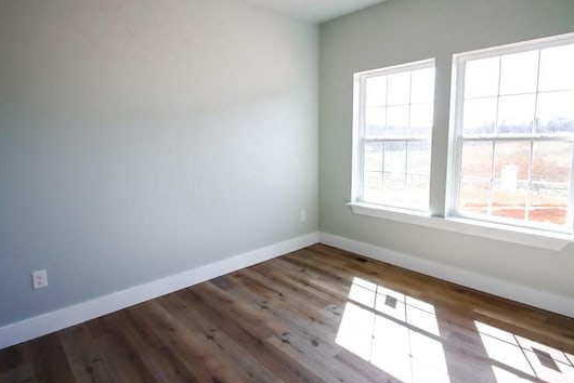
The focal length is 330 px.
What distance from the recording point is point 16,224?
200 cm

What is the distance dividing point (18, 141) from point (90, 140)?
400 mm

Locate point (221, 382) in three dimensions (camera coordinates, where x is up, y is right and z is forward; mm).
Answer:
(-1022, -355, 1775)

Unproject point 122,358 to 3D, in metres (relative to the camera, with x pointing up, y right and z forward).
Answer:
(-1.00, -0.99, 1.95)

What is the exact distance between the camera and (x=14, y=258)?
6.60ft

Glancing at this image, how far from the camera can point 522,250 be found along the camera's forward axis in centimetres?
256

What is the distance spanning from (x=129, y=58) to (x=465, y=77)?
2.70 meters

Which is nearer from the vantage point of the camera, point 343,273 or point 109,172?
point 109,172

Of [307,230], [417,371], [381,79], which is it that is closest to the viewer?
[417,371]

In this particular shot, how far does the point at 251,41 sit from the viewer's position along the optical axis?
10.0 feet

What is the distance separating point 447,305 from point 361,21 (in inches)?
107

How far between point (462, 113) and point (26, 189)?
3330 mm

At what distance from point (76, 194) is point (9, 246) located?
1.58 ft

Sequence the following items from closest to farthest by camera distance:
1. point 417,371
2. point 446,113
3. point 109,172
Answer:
point 417,371 → point 109,172 → point 446,113

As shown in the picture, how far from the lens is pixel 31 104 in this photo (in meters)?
1.97

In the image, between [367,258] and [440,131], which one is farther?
[367,258]

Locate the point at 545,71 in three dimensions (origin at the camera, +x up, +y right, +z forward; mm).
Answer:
(868, 1859, 2399)

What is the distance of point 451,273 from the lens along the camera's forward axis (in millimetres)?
2962

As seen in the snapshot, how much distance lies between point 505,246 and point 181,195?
2.64 m

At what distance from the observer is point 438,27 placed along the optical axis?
276 cm

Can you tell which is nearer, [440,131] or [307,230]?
[440,131]

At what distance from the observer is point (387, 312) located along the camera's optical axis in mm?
2468

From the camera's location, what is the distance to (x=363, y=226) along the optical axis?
358 cm
